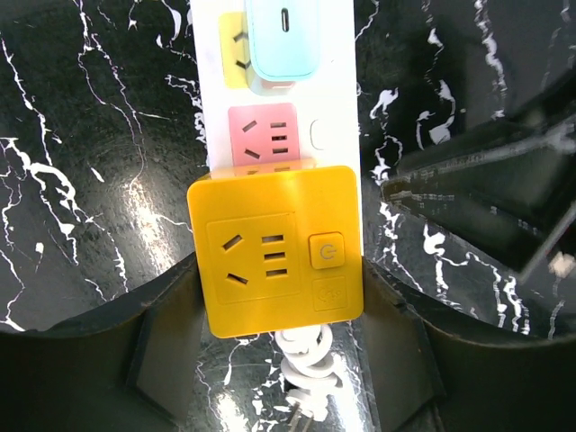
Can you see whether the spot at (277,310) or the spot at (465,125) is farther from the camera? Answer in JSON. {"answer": "spot at (465,125)"}
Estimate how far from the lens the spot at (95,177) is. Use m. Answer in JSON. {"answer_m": 0.21}
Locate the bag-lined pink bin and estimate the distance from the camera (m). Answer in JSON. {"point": null, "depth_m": null}
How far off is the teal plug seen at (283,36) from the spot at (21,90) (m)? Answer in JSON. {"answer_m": 0.16}
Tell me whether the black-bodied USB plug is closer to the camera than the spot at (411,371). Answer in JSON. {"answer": null}
